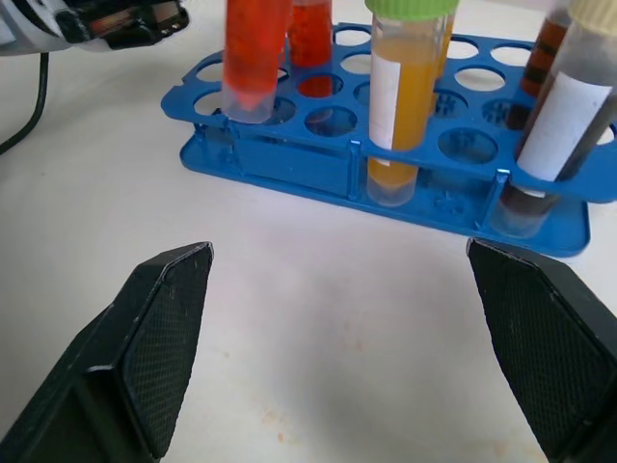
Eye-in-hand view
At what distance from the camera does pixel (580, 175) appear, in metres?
0.167 m

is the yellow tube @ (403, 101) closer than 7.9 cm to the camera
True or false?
False

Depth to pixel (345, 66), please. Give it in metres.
0.251 m

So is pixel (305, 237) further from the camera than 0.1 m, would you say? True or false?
True

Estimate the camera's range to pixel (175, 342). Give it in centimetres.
7.4 cm

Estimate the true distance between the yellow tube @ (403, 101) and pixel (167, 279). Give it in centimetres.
13.2 cm

